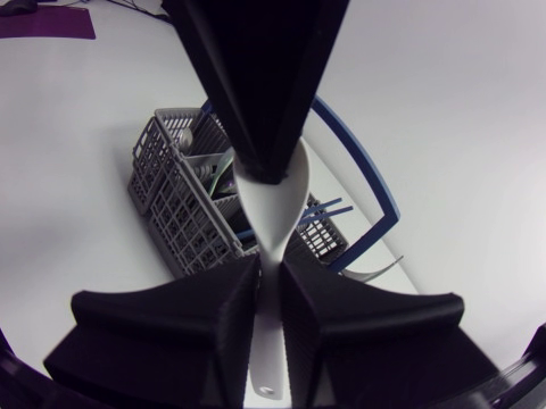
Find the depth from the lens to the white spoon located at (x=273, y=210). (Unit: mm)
It's 92 mm away.
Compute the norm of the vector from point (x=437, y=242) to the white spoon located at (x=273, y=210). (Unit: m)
Looks like 0.714 m.
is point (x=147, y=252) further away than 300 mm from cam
Nope
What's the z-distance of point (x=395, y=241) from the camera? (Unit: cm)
I'd say 69.4 cm.
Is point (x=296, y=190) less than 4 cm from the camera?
Nope
